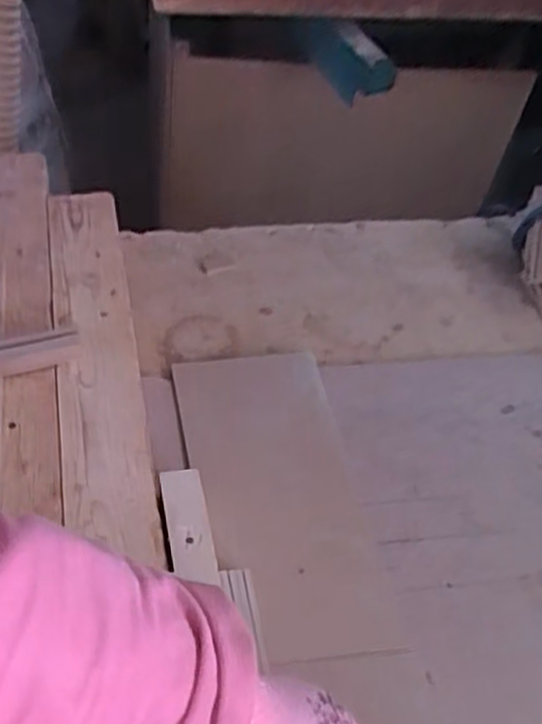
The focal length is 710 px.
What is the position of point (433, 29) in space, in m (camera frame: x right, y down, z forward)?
(0.304, -0.602, 1.642)

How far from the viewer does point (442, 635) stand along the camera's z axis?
20.33 inches

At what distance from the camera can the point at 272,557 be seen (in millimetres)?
539

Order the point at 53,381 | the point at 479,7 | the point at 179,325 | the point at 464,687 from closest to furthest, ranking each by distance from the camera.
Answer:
the point at 464,687 → the point at 53,381 → the point at 179,325 → the point at 479,7

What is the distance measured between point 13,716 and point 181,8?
145.6cm

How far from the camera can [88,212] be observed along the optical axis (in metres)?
0.835

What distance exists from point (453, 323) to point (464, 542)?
290mm

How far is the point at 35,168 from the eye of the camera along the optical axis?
35.51 inches

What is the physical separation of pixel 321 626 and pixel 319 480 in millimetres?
140

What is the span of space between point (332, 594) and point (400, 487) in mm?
130

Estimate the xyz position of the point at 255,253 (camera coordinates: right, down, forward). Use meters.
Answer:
(-0.022, -0.108, 0.875)

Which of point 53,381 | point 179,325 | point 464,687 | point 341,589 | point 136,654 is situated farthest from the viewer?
point 179,325

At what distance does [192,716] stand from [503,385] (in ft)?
1.766

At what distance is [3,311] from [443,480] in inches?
17.12

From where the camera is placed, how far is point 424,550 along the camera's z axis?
0.577 m

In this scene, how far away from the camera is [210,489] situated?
0.567 metres

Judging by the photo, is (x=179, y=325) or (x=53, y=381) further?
(x=179, y=325)

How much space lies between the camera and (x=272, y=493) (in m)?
0.584

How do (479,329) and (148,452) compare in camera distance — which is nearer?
(148,452)

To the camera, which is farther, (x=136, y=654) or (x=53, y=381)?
(x=53, y=381)

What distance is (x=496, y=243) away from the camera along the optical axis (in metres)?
0.938

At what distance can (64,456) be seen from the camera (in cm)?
56.6

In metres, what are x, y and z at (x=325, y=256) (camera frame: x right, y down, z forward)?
(0.058, -0.103, 0.874)
